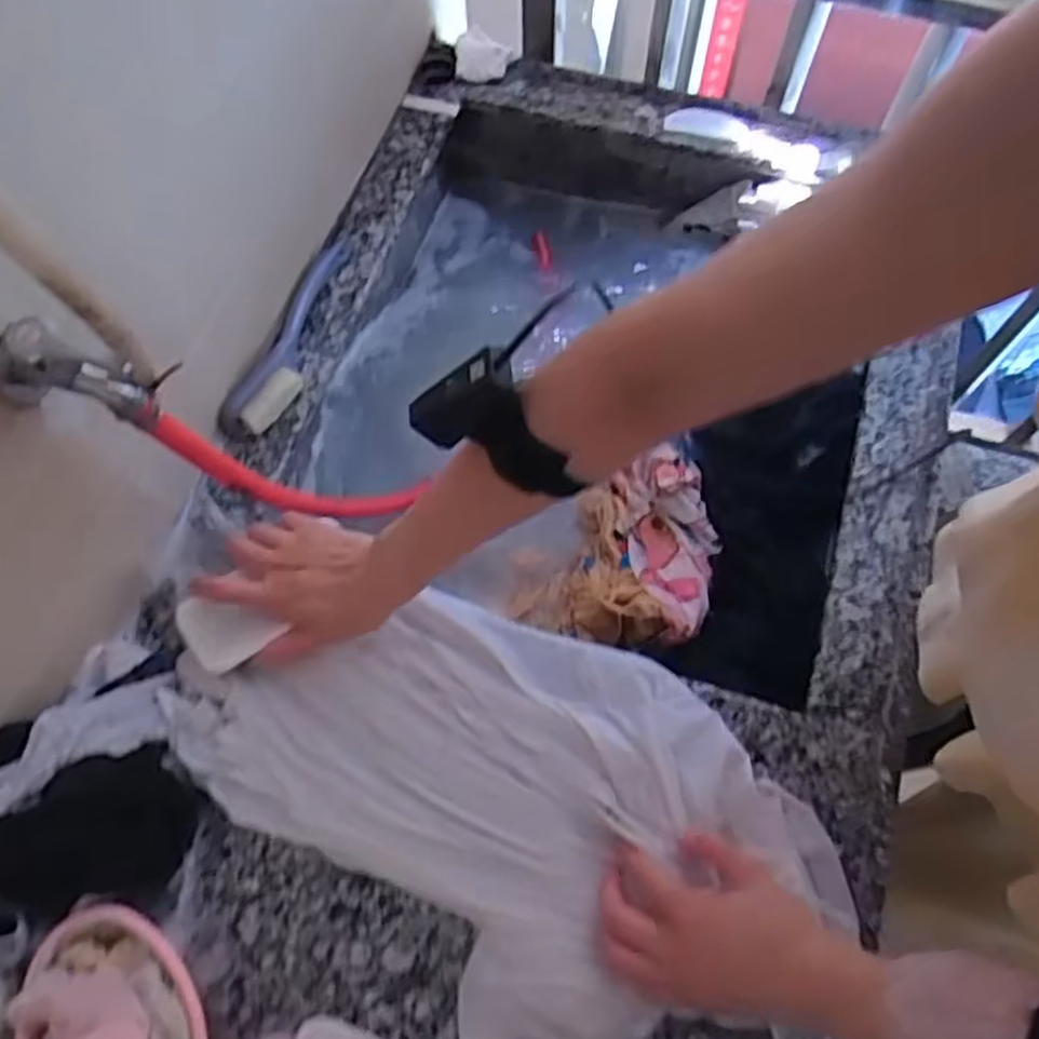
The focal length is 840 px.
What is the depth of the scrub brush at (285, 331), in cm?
76.1
